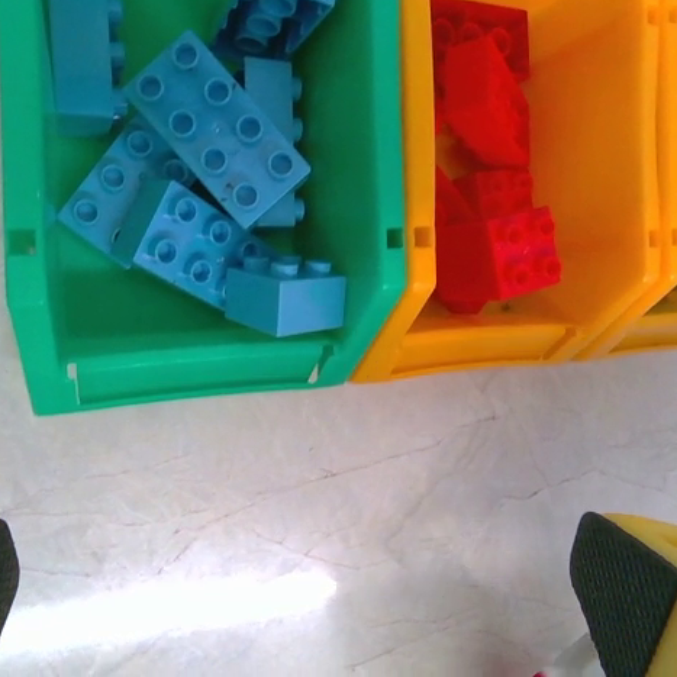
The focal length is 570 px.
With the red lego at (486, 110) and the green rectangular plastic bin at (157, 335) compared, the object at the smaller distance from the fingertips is the green rectangular plastic bin.
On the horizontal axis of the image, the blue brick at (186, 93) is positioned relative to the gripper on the left.
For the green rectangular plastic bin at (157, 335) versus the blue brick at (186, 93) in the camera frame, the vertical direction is down.
